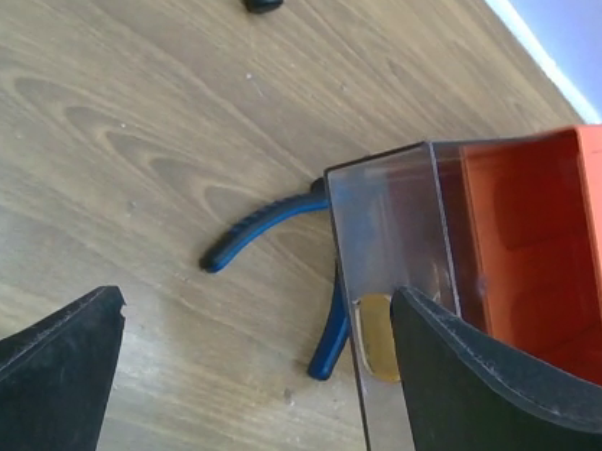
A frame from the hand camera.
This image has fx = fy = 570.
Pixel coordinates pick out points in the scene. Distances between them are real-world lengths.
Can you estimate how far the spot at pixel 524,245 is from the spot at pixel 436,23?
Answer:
They're about 21.0 centimeters apart.
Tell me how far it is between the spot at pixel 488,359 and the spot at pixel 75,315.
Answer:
Around 8.2 centimeters.
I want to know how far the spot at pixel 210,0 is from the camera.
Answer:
The depth is 33.9 centimeters.
